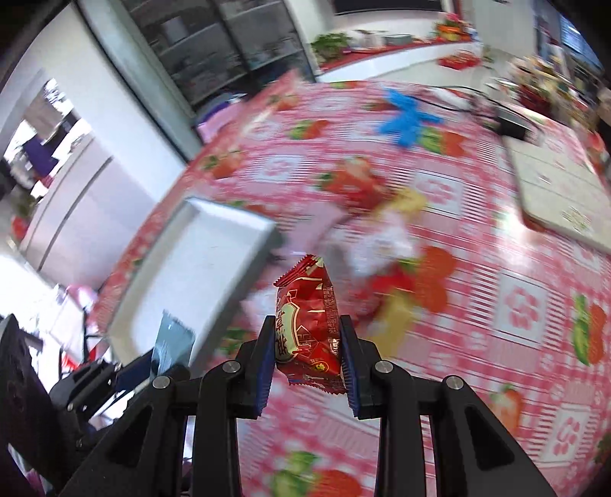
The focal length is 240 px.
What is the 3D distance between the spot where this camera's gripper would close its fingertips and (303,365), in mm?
36

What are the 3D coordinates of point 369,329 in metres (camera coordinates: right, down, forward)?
(0.057, 0.062, 0.207)

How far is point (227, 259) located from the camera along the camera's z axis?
301 mm

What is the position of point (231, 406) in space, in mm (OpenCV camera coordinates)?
(-24, 46, 62)

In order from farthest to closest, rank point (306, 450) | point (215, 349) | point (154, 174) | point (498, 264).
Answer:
point (154, 174) > point (215, 349) > point (498, 264) > point (306, 450)

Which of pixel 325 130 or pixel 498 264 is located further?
pixel 325 130

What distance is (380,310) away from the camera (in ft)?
0.695

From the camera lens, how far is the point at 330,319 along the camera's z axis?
0.110m

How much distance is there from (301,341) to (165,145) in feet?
4.208

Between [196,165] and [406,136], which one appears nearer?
[406,136]

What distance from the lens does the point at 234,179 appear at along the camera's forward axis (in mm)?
396

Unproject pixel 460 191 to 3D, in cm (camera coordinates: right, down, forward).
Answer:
(19.3, -8.9, 24.4)

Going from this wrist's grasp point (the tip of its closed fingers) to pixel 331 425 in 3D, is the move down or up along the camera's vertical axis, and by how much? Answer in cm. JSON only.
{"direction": "down", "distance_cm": 11.0}

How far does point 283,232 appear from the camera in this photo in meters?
0.295

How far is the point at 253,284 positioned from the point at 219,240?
10.3 cm

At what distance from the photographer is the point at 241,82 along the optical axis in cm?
118.5

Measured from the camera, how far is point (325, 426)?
0.175 m

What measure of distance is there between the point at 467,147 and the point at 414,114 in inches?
4.24

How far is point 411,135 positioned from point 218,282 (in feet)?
1.187

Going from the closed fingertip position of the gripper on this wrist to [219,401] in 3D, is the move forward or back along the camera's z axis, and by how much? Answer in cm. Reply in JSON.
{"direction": "back", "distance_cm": 7.0}

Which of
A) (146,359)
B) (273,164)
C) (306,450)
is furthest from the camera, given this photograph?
(273,164)

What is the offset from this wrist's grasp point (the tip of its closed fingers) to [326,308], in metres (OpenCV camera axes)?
(0.008, -0.013, -0.014)

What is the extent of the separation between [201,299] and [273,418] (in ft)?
0.568

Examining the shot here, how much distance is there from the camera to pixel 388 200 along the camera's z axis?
10.58 inches

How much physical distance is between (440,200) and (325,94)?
16.95 inches

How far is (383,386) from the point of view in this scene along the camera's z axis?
0.227 ft

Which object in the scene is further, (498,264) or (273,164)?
(273,164)
